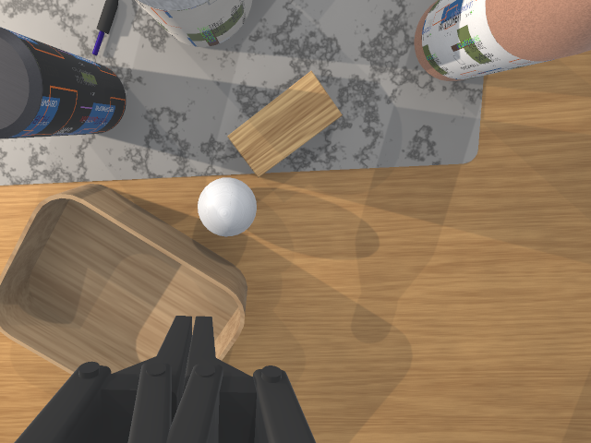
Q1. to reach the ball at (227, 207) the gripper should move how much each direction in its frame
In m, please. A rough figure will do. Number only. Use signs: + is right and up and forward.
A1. (+0.01, +0.01, +0.17)

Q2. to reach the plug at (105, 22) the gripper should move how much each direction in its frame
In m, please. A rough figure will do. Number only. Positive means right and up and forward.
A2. (-0.08, +0.14, +0.21)

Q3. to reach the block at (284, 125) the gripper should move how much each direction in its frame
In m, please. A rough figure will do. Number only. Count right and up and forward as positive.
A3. (+0.05, +0.07, +0.19)

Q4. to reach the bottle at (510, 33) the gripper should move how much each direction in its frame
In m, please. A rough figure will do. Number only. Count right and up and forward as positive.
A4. (+0.14, +0.11, +0.09)

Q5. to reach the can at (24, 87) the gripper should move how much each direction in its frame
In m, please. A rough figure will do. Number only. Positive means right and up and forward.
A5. (-0.09, +0.08, +0.09)

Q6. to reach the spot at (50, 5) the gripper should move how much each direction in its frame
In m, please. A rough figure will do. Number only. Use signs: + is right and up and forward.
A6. (-0.12, +0.15, +0.23)

